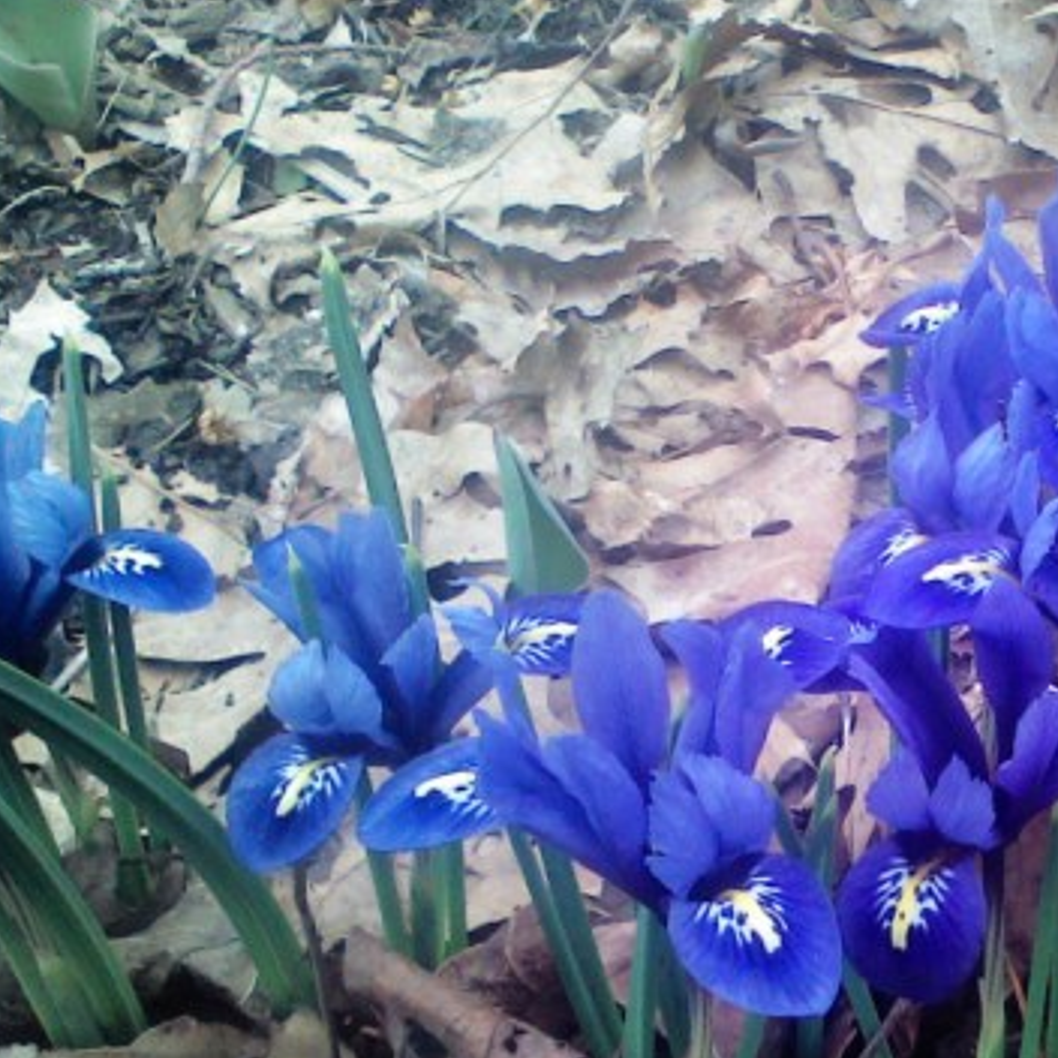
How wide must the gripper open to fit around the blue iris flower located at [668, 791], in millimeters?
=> Approximately 64 mm.
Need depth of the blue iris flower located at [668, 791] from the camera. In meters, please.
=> The camera is 0.345 m from the blue iris flower located at [668, 791].
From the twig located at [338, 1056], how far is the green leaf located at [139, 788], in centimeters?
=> The distance is about 5.8 cm.
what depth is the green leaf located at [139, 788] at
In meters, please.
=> It's roughly 0.397 m from the lens.
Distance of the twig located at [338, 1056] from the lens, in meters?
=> I'd say 0.410 m.
